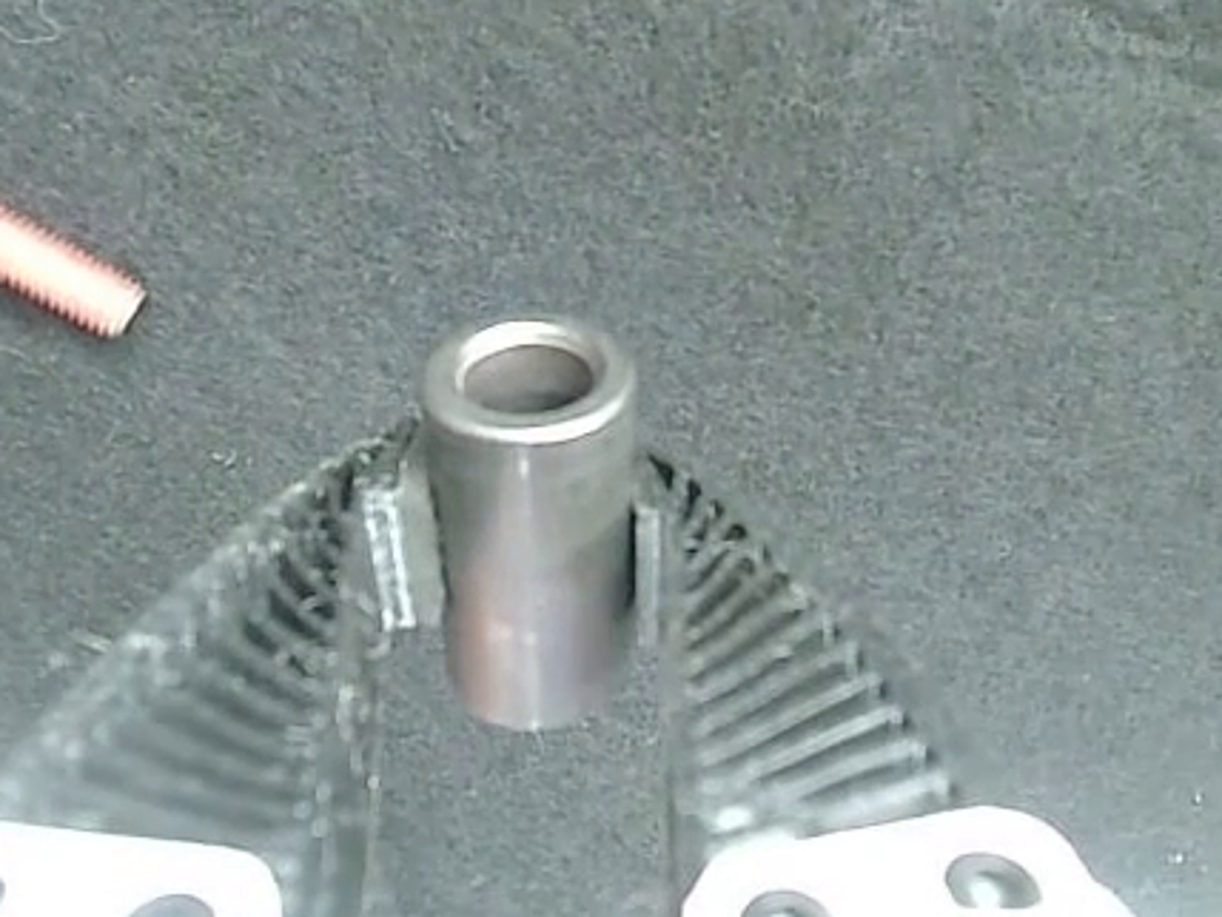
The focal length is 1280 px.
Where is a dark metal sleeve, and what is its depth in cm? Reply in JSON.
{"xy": [534, 522], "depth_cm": 11.6}
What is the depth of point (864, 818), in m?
0.08
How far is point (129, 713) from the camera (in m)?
0.09
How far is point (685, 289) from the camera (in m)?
0.20
